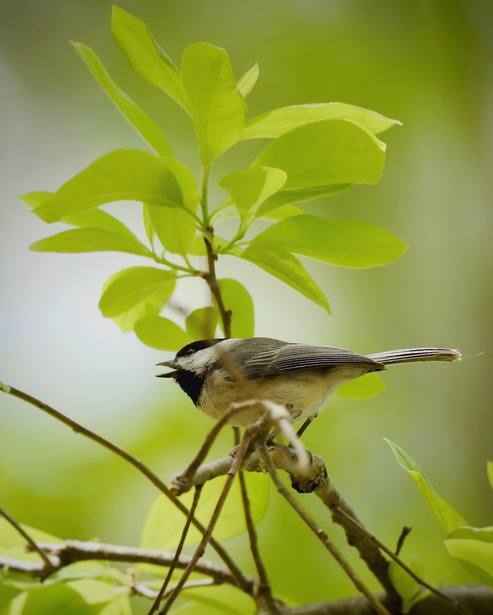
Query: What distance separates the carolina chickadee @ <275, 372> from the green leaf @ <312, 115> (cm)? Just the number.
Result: 10.0
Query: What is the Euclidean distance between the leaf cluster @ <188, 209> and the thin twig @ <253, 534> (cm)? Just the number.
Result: 12.2
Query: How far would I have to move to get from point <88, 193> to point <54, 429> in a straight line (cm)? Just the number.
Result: 17.9
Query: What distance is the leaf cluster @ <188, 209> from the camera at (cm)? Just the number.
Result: 26.7
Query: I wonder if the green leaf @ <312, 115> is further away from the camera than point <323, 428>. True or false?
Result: false
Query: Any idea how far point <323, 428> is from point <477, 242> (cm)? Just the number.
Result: 12.7
